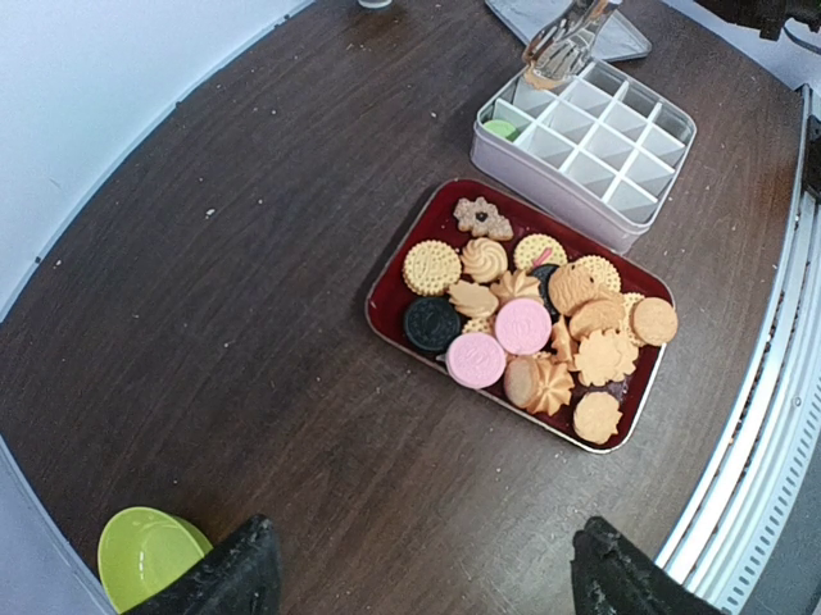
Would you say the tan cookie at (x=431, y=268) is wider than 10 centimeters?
No
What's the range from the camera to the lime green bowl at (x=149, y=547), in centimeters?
28.3 centimeters
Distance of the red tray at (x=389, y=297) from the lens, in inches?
14.0 inches
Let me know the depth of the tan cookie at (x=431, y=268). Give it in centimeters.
35.4 centimeters
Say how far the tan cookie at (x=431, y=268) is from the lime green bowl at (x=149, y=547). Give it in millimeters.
345 millimeters
